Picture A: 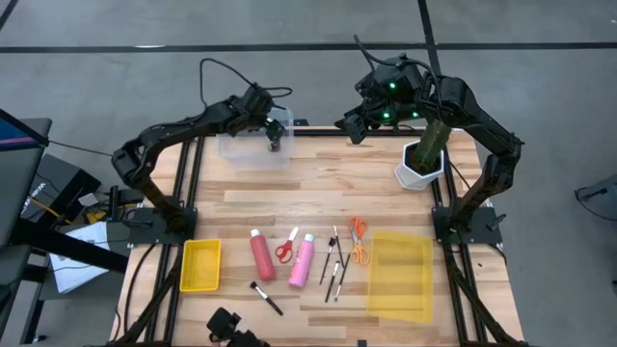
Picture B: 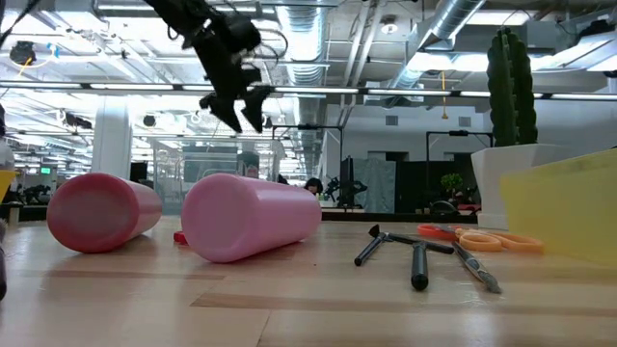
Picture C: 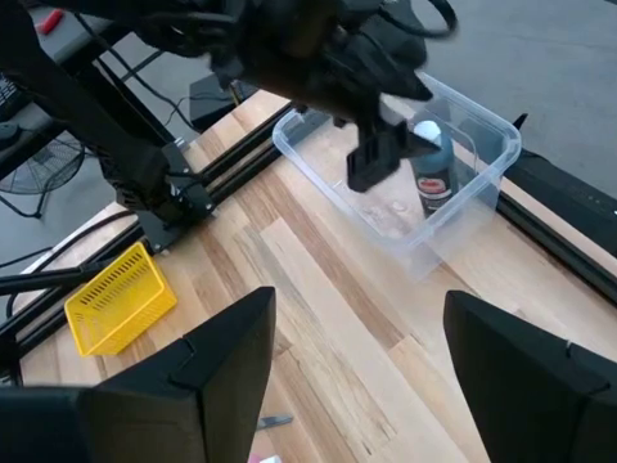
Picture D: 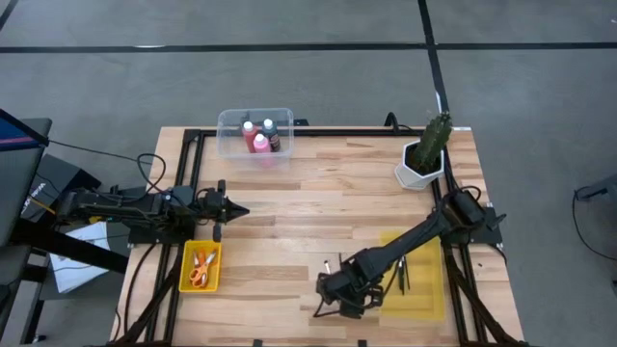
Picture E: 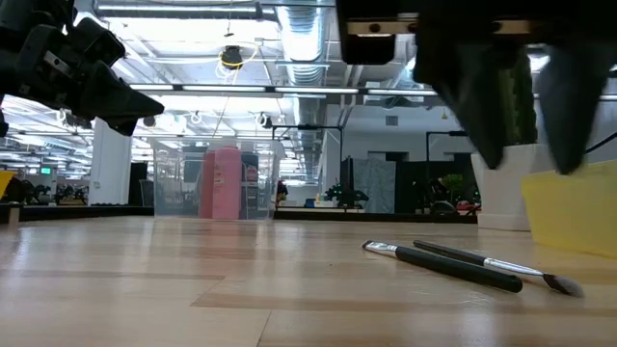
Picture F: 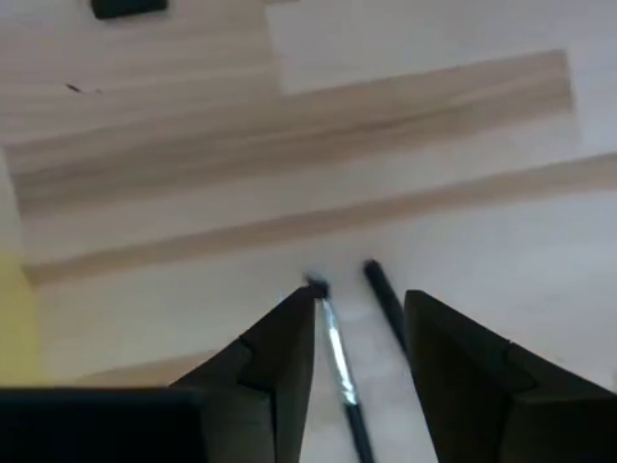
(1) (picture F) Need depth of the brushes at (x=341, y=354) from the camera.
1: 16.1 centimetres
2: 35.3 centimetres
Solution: 1
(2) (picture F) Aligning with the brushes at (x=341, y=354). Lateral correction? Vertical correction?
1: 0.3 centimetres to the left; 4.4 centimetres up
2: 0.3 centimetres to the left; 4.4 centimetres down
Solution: 2
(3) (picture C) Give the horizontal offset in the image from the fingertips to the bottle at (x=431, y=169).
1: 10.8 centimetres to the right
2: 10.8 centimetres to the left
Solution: 1
